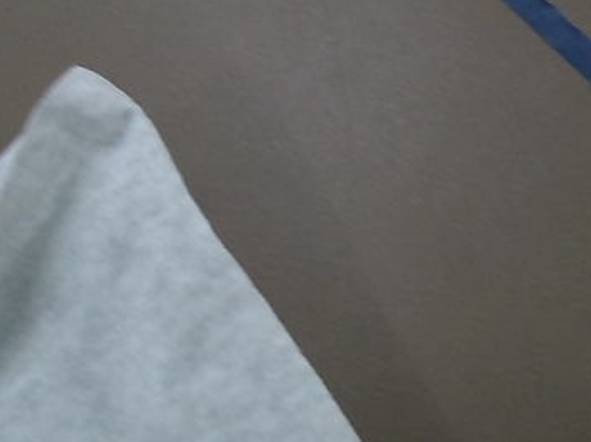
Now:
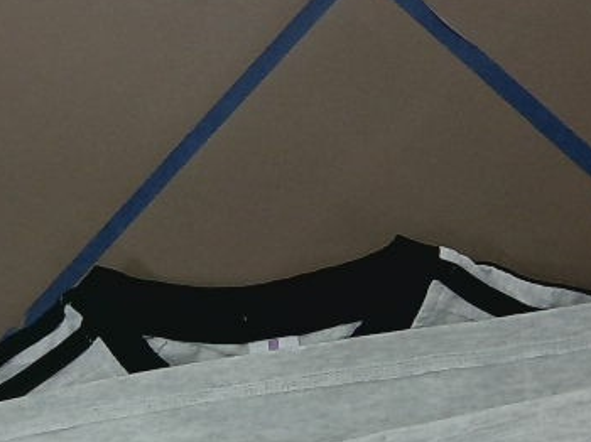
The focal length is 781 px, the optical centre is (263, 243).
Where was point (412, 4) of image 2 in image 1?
out of view
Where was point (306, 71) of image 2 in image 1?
out of view
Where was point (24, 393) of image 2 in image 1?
out of view
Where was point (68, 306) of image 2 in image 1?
out of view
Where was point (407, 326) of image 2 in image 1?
out of view
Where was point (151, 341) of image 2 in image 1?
out of view
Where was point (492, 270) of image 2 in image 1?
out of view
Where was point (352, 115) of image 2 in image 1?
out of view
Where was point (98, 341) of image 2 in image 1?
out of view
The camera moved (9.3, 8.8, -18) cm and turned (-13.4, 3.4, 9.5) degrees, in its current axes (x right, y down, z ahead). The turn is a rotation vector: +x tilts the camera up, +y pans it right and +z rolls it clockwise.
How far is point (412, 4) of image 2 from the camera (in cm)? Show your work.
In image 1: out of view, so can't triangulate
Estimated depth: about 38.3 cm
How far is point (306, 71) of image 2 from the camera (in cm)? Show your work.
In image 1: out of view, so can't triangulate
Estimated depth: about 39.4 cm
